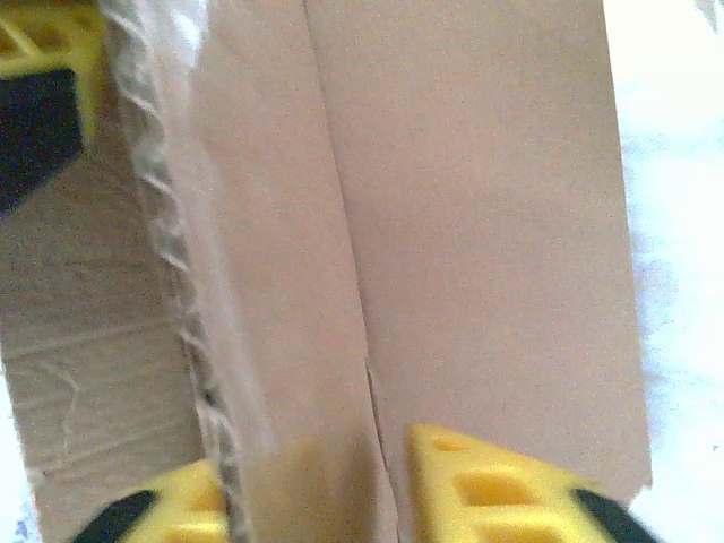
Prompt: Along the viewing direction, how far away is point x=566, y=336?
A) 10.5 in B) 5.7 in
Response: B

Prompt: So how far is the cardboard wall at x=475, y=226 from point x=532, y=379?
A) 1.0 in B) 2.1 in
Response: B

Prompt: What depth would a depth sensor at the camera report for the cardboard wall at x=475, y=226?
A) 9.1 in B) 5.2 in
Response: B

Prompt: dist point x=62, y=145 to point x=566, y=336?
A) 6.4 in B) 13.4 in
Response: A

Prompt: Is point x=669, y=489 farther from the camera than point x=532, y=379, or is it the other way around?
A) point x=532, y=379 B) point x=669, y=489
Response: B

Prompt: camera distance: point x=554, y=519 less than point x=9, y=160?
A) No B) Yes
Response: B

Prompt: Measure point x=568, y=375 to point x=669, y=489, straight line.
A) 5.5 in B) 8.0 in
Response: A

